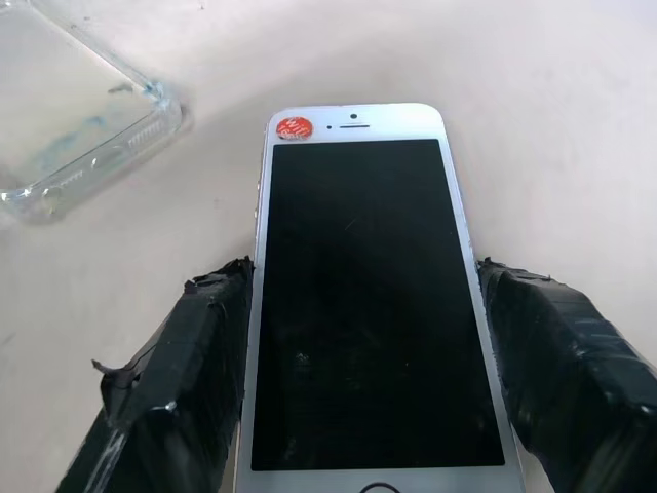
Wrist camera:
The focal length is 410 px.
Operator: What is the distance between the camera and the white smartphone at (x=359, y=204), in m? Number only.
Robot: 0.111
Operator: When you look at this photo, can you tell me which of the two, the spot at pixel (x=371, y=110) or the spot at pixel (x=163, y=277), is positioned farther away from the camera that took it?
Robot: spot at pixel (x=371, y=110)
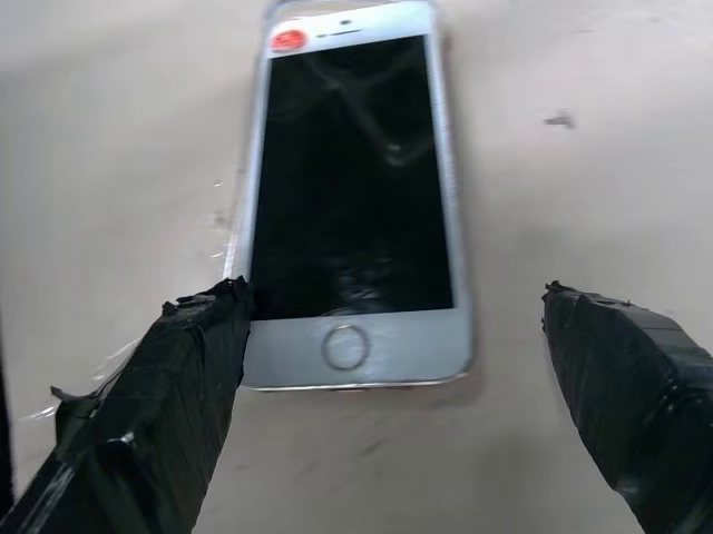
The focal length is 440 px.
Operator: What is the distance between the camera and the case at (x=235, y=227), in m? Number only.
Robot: 0.127
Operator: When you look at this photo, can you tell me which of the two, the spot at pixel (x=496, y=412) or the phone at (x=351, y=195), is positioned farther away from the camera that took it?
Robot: phone at (x=351, y=195)
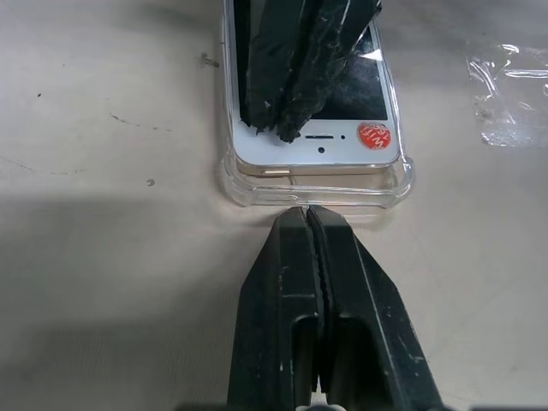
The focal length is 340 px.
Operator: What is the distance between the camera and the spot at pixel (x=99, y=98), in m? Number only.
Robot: 0.107
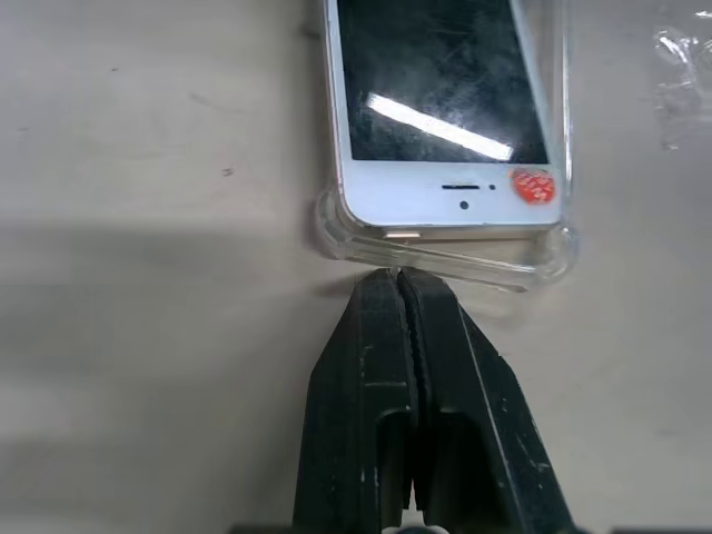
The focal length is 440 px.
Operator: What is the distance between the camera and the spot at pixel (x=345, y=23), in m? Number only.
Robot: 0.109
